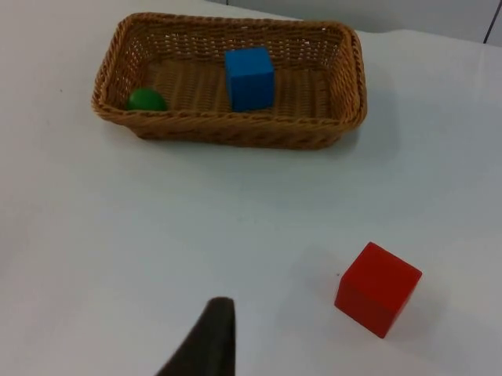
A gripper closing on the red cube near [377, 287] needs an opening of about 50 millimetres.
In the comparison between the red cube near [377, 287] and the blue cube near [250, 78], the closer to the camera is the red cube.
